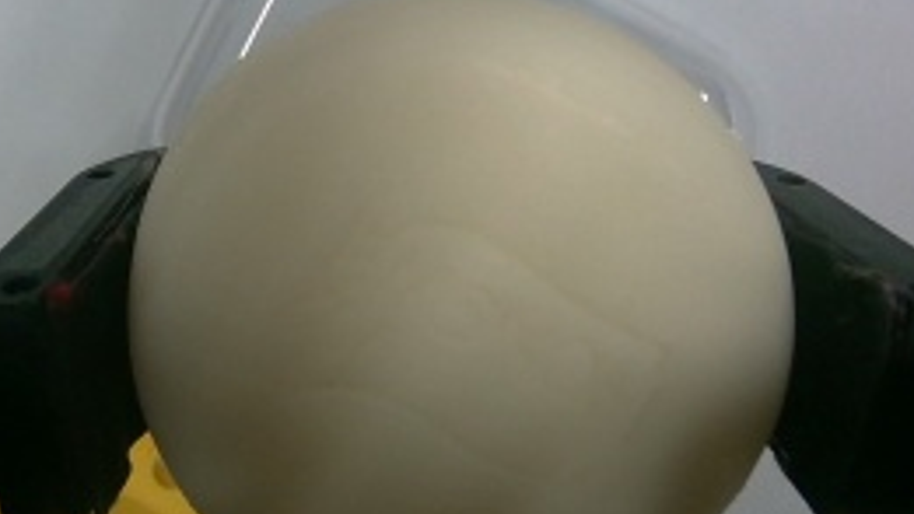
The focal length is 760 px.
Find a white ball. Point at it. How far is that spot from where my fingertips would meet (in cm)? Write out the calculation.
Where the fingertips would meet: at (433, 222), depth: about 11.2 cm
White ball: at (464, 288), depth: about 6.7 cm
Ahead = object depth - fingertip depth = 6.7 - 11.2 = -4.5 cm
Right of the fingertips: about -0.2 cm
Down from the fingertips: about 0.3 cm
Total distance = sqrt(ahead^2 + right^2 + down^2) = sqrt((-4.5)^2 + (-0.2)^2 + 0.3^2) = 4.5 cm
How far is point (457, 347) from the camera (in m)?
0.07
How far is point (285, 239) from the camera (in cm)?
7.0
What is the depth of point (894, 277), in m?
0.07
